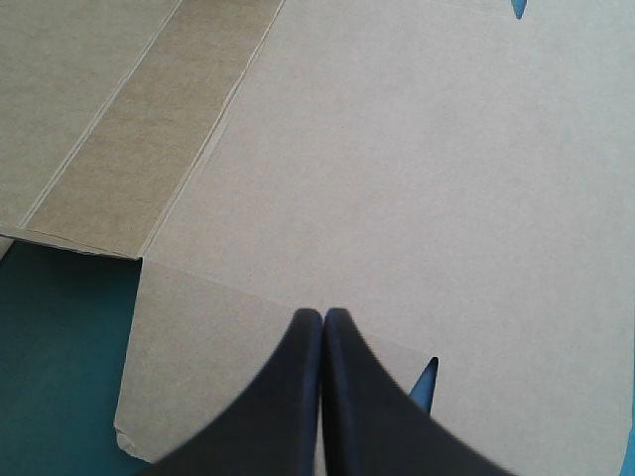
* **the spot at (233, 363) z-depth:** 0.266 m
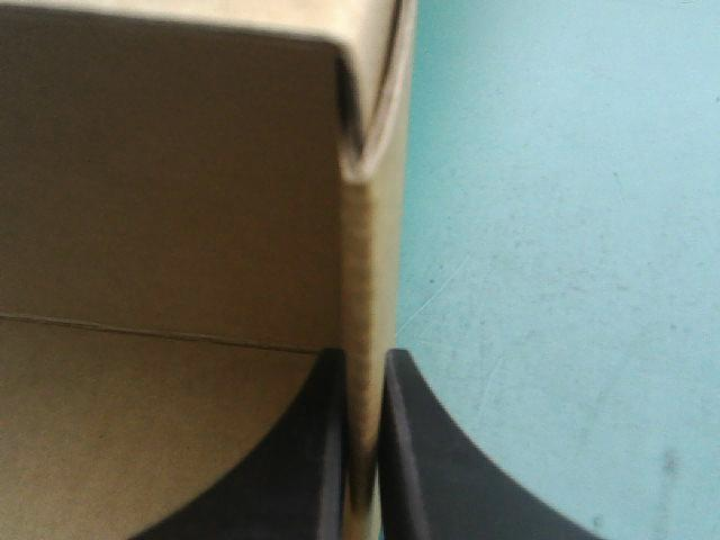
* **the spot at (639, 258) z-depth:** 0.265 m
